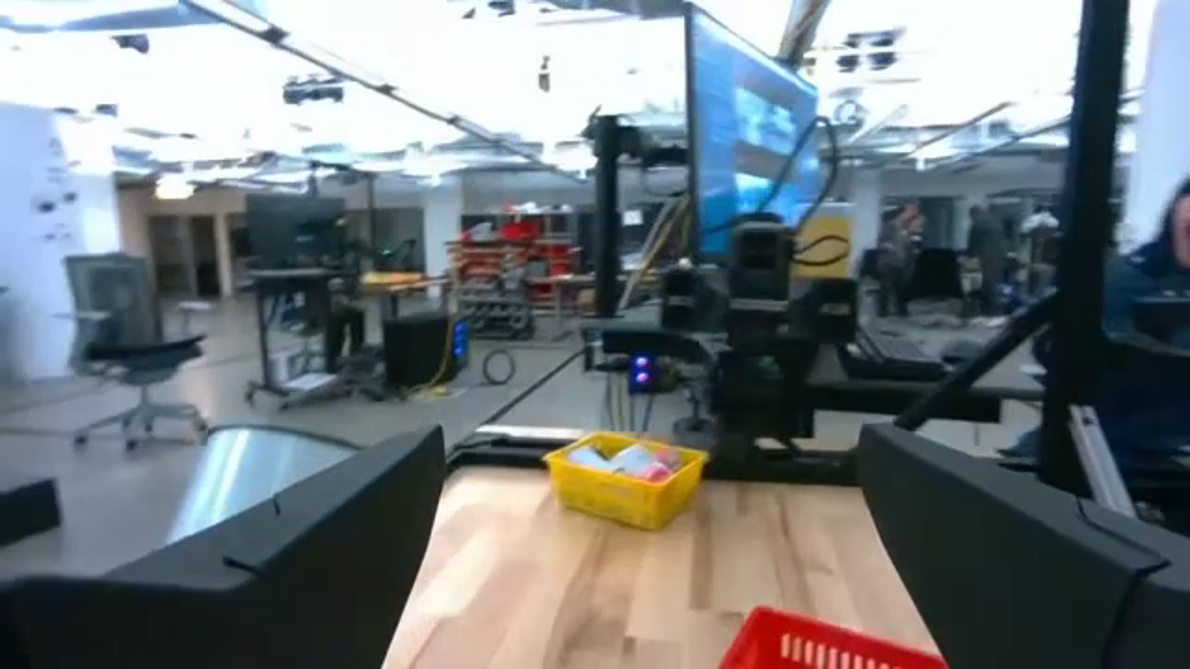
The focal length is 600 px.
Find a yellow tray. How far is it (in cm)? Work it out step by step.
Position in the image: (627, 476)
Endpoints: (546, 463), (693, 494)
Span in the image = sqrt((693 - 546)**2 + (494 - 463)**2) = 150 px
True span ~ 16.3 cm
Depth = focal length * true span / span in the image = 600 * 16.3 / 150 = 65.2 cm
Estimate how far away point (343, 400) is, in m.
4.505
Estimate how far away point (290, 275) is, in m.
4.363
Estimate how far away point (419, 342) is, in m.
4.618
